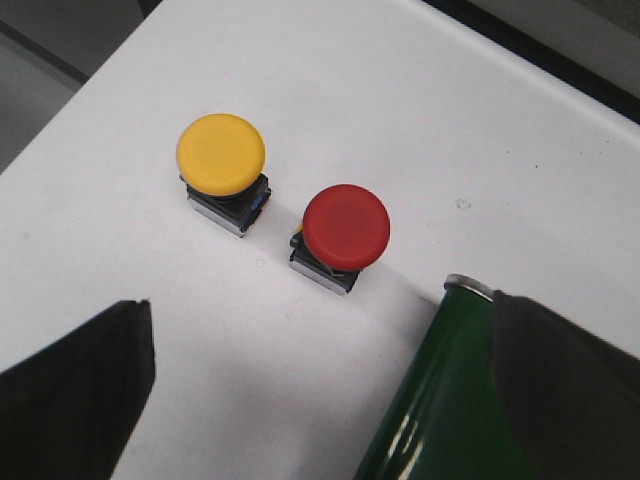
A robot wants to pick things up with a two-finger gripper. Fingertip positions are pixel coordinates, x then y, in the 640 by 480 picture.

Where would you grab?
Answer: [[283, 213], [393, 273]]

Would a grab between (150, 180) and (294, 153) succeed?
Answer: Yes

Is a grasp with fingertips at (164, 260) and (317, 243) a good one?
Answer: No

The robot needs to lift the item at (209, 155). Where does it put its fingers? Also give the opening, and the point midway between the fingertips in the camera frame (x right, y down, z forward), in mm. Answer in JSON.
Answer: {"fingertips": [[164, 187], [286, 165]], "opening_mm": 61, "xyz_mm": [-47, -21, 244]}

